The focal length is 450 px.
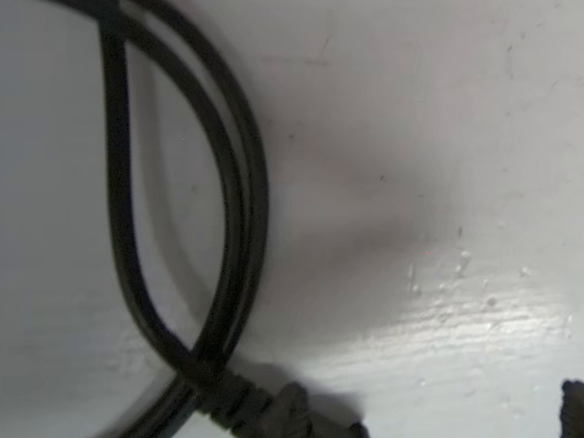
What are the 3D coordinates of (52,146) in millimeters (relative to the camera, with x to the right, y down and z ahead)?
(-54, -17, 128)

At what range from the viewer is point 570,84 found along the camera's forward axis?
0.121 m

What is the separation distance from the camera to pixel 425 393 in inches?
5.70

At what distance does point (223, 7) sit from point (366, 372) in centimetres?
10.4

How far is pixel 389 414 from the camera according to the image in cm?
14.6

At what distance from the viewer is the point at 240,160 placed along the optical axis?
12.8cm

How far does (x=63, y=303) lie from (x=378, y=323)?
7.9 cm

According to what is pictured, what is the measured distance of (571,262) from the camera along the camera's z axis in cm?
13.5

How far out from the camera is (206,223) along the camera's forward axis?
13.3 centimetres

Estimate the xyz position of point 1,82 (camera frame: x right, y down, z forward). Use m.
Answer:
(-0.063, -0.030, 0.125)

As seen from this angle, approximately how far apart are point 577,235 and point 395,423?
80mm

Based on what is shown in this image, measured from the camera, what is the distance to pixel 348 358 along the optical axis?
142 millimetres

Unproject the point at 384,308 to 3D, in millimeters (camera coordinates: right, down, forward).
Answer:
(28, 25, 139)

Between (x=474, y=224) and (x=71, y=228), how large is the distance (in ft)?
0.344

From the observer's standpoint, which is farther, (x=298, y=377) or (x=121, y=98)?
(x=298, y=377)

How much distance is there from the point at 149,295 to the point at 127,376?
0.021m

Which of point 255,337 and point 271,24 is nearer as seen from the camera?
point 271,24

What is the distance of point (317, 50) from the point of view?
0.121 m

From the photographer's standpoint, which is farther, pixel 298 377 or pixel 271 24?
pixel 298 377

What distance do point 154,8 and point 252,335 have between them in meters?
0.083

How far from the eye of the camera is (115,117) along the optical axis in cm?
12.2
